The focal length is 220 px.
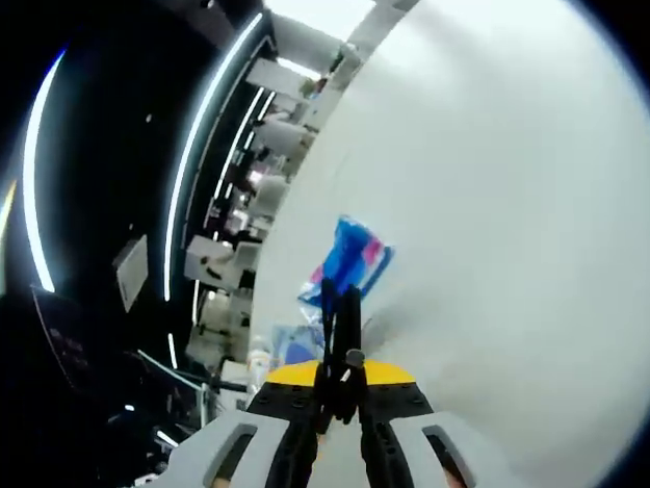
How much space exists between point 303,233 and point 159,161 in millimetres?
3584

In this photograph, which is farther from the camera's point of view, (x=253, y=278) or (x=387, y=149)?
(x=253, y=278)

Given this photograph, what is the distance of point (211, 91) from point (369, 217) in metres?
4.307

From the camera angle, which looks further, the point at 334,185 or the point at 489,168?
the point at 334,185

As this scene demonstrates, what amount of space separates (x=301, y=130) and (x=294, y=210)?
2282mm

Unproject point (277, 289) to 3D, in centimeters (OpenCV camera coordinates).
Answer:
(-13.0, 12.3, 57.8)

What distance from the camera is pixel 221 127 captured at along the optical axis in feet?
14.257

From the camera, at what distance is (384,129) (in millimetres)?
319

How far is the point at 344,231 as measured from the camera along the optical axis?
0.244 meters

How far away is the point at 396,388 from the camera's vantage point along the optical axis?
2.70 inches

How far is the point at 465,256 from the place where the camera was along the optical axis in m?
0.130

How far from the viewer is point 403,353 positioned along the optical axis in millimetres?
147

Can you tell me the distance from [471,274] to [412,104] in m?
0.274

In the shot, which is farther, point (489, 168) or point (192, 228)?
point (192, 228)

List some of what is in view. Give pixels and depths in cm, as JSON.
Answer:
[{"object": "blue packet", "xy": [351, 262], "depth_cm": 25.1}]

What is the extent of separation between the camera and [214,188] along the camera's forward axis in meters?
4.714

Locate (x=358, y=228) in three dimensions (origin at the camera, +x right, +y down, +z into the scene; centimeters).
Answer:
(3.6, -1.7, 23.7)

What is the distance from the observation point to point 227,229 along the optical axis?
133.04 inches
